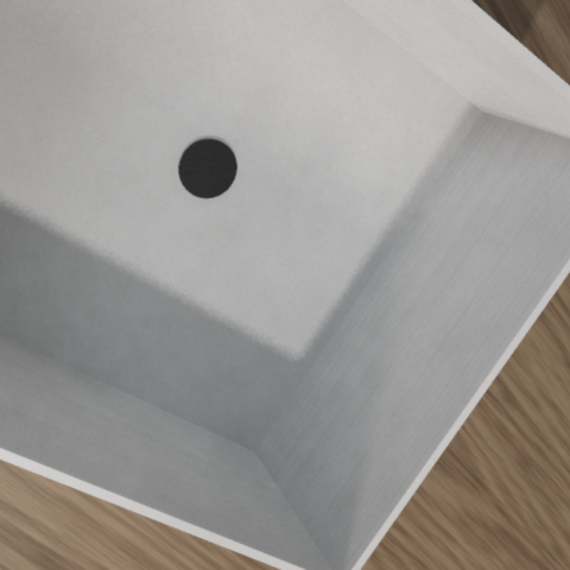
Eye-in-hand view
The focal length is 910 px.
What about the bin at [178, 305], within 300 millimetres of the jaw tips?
Yes.

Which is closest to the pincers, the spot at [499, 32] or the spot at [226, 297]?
spot at [499, 32]

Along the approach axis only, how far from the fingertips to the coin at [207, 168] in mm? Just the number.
191

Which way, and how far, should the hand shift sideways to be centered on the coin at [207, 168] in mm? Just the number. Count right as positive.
-9

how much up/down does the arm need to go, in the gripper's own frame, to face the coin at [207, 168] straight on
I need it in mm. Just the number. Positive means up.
6

